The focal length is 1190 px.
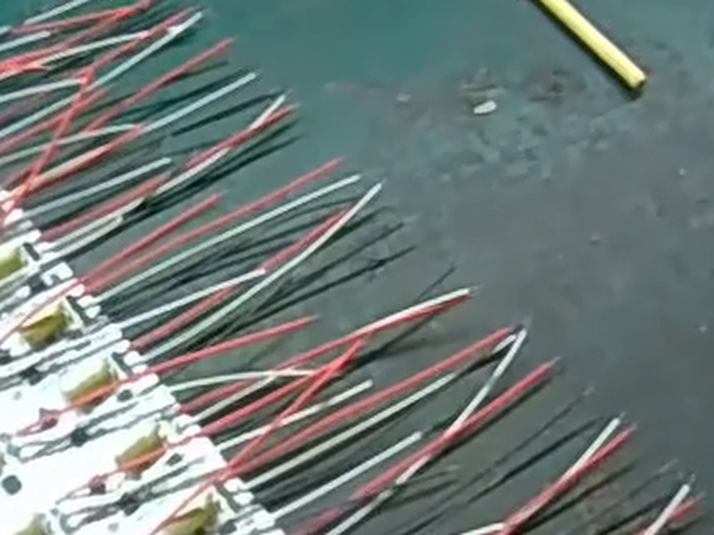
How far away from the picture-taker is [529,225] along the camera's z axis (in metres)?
0.340

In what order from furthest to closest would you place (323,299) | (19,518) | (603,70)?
(603,70)
(323,299)
(19,518)

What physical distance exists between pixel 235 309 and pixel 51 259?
0.055m

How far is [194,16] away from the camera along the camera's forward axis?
37.3cm

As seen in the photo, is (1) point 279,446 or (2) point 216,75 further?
(2) point 216,75

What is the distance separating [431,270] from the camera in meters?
0.333

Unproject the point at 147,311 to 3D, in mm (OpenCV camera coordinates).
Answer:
(-58, 12, 327)

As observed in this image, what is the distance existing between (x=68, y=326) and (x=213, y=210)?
52mm

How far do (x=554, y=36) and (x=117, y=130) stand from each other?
0.139 meters

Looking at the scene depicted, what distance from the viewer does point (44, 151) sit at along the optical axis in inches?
13.80

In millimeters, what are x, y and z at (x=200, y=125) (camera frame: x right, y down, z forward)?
(-47, -42, 351)

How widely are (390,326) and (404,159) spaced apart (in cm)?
5.5

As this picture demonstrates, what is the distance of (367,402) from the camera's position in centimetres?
31.5

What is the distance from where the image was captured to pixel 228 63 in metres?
0.361

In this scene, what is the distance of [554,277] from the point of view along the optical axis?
332mm

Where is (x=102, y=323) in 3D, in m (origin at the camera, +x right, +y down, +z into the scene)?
(-0.070, 0.015, 0.325)

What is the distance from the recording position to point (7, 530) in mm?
299

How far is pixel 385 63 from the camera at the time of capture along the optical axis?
1.208 ft

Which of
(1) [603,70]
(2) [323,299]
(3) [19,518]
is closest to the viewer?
(3) [19,518]

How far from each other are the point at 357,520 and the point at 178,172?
113mm

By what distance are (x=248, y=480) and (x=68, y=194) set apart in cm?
10.1
